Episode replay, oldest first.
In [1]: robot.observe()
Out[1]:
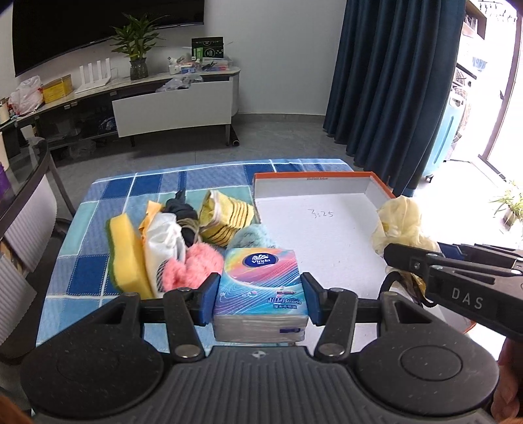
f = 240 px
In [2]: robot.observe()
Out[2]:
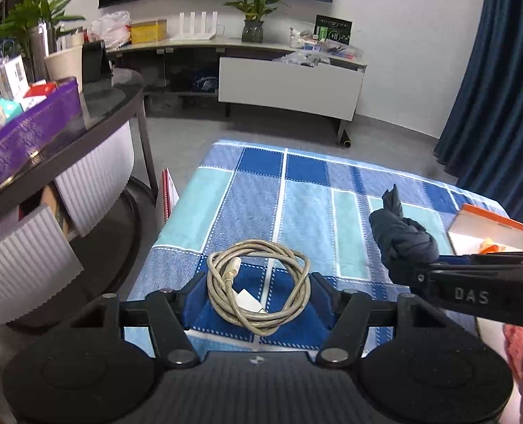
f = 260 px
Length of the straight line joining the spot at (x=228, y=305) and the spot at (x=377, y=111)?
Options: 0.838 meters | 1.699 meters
1.699 meters
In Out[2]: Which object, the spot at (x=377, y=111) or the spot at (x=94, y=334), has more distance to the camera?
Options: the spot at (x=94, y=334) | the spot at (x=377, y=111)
the spot at (x=377, y=111)
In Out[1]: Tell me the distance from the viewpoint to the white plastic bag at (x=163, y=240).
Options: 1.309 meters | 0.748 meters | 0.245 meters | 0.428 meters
0.245 meters
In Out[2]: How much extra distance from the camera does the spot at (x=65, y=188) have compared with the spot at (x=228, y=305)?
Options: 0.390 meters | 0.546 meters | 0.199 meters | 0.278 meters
0.199 meters
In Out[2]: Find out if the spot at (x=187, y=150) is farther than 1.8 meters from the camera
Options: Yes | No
No
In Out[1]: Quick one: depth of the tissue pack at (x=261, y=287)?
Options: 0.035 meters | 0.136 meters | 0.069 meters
0.136 meters
